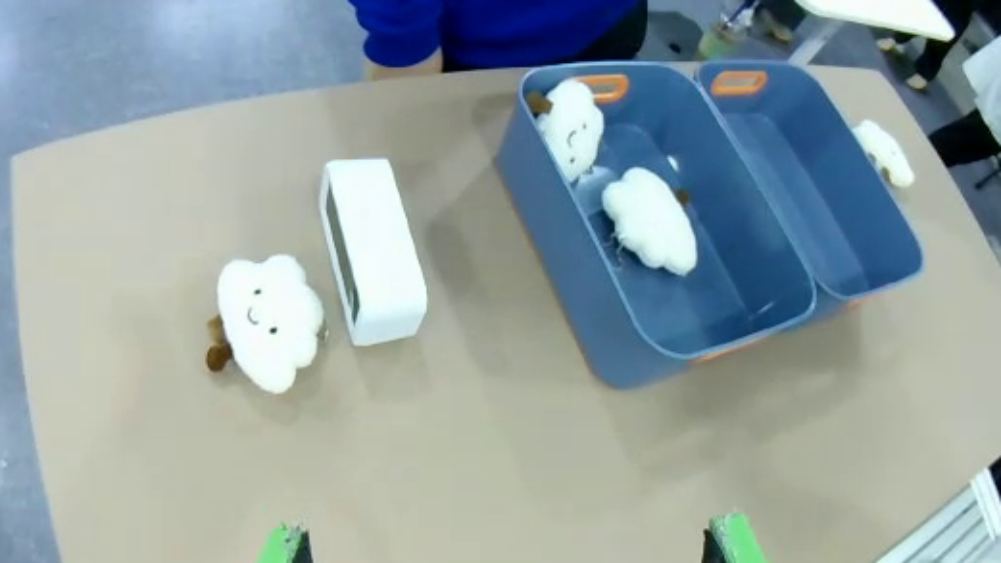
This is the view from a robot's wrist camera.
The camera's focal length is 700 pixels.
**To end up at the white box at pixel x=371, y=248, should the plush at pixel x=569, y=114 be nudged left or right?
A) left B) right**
A

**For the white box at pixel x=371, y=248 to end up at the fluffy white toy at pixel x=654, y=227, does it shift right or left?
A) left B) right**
B

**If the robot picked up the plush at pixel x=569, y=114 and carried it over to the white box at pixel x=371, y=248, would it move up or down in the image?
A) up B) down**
B

